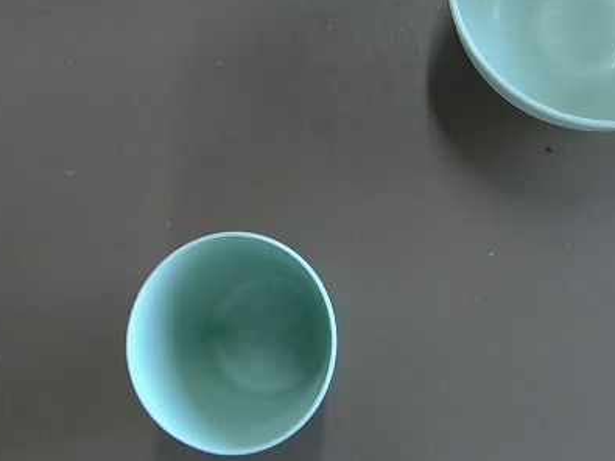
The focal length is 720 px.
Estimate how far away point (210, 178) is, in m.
0.35
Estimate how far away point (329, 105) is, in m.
0.36
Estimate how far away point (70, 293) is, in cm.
34.7
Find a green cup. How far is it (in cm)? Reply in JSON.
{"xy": [229, 343], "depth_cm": 33.6}
